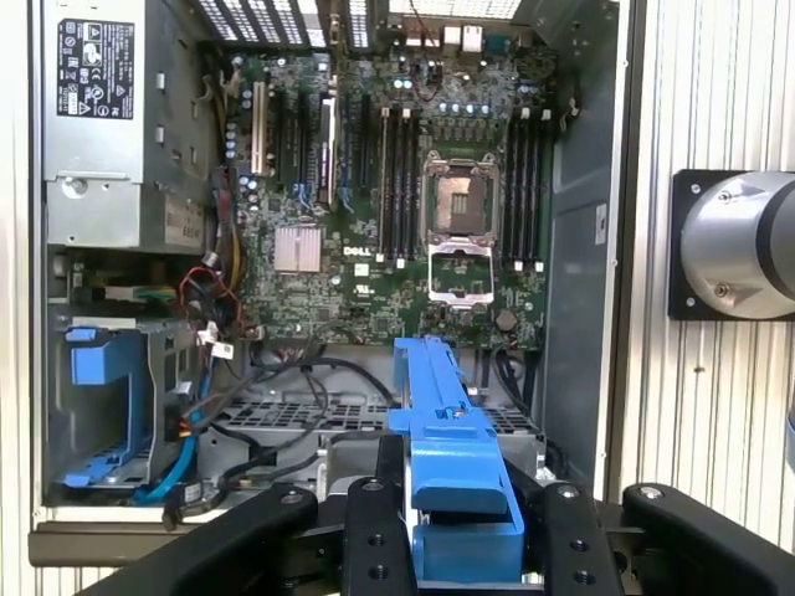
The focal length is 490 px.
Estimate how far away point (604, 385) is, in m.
0.356
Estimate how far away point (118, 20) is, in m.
0.330
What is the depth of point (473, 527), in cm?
10.8
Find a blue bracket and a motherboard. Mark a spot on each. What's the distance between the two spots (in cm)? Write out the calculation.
Blue bracket: at (460, 474), depth ≈ 11.2 cm
Motherboard: at (390, 180), depth ≈ 49.0 cm
Difference across the image ≈ 16.4 cm
Depth difference = 49.0 - 11.2 = 37.8 cm
Straight-line distance = √(difference across the image² + depth difference²) = √(16.4² + 37.8²) = 41.2 cm
